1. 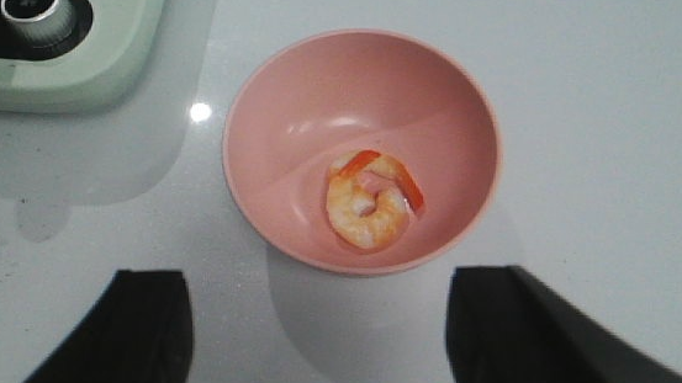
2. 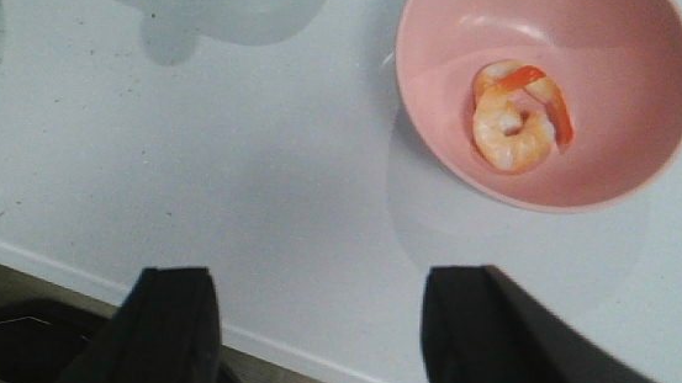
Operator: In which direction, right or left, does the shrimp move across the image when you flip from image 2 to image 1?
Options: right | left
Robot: left
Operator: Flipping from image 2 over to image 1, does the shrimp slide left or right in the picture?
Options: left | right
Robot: left
